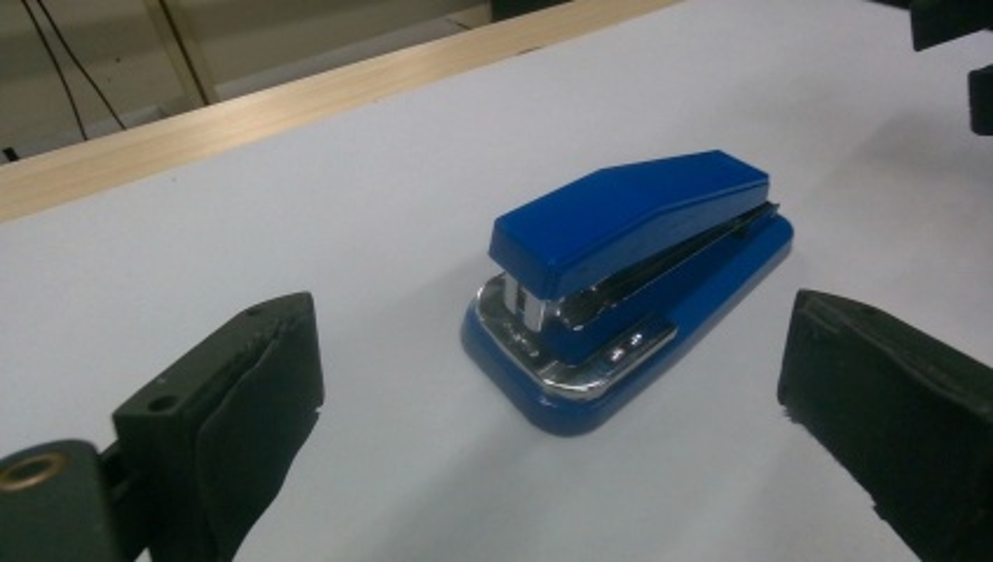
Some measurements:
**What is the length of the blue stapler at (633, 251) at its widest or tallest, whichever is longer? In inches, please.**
My estimate is 4.5 inches.

